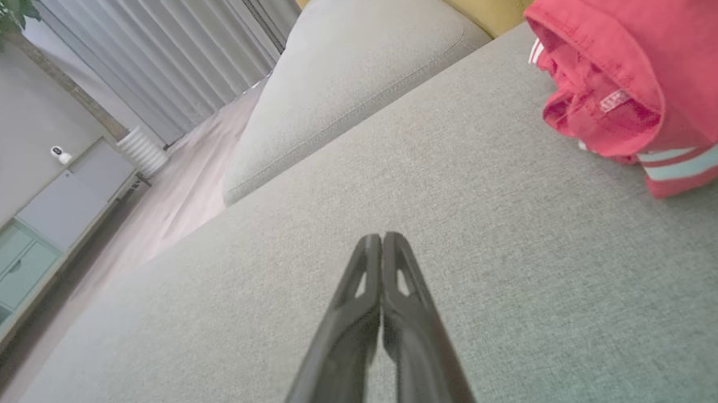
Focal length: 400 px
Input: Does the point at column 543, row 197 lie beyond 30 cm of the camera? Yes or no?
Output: no
